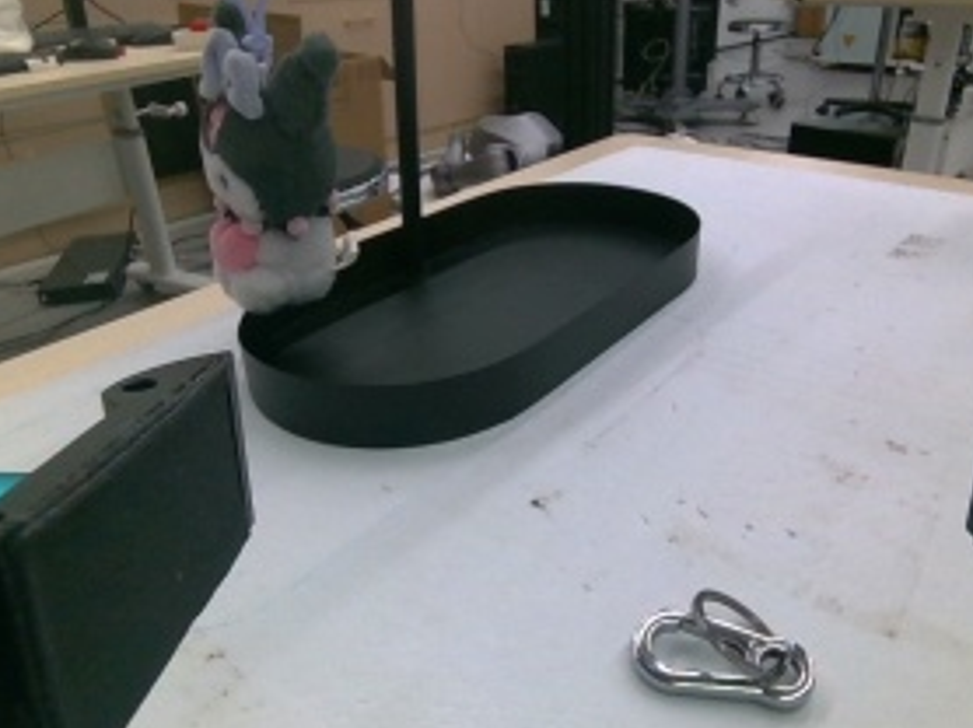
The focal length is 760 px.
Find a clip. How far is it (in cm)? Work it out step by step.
Position in the image: (771, 680)
Opposite edges: (639, 633), (805, 658)
Apparent size = √((805 - 639)² + (658 - 633)²) = 168 px
Real size ≈ 4.6 cm
Depth = focal length · real size / apparent size = 760 · 4.6 / 168 = 20.8 cm
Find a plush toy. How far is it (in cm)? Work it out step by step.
Position in the image: (267, 106)
Opposite edges: (205, 158), (334, 154)
Apparent size = √((334 - 205)² + (158 - 154)²) = 129 px
Real size ≈ 5.2 cm
Depth = focal length · real size / apparent size = 760 · 5.2 / 129 = 30.6 cm
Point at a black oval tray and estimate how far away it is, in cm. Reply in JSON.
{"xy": [484, 299], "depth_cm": 43.2}
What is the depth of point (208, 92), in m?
0.313
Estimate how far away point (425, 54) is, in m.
3.021
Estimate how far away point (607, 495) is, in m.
0.279
